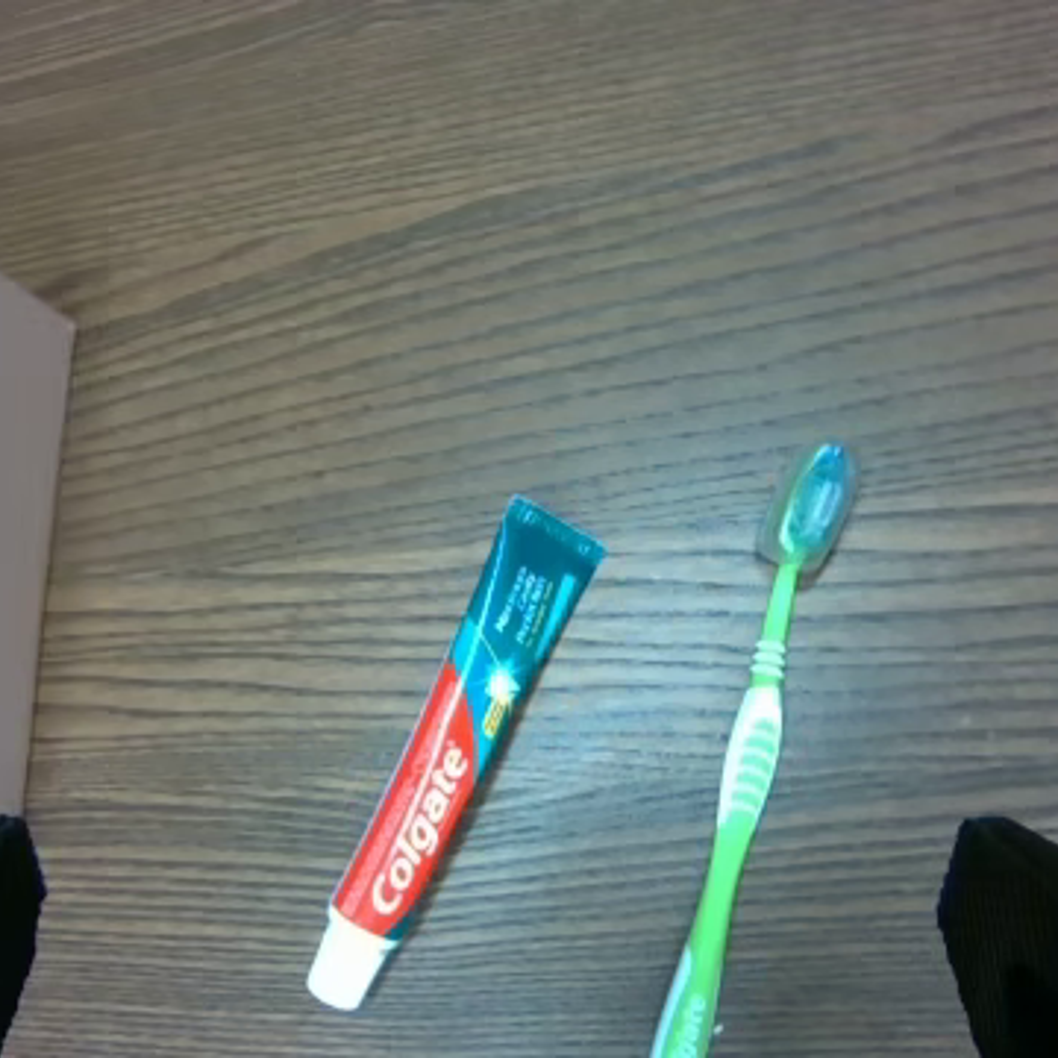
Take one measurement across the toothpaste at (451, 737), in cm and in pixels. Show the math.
Real span ≈ 14.6 cm
Opposite edges: (321, 1000), (560, 521)
Span in pixels = √((560 − 321)² + (1000 − 521)²) = 535 px
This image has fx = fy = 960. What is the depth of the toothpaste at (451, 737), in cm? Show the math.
Distance = focal length × real span ÷ span in pixels = 960 × 14.6 ÷ 535 = 26.2 cm
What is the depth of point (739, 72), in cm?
31.0
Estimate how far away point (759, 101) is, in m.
0.306
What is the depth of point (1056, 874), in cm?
7.7
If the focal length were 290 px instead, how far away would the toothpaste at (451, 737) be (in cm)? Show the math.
Distance = focal length × real span ÷ span in pixels = 290 × 14.6 ÷ 535 = 7.9 cm
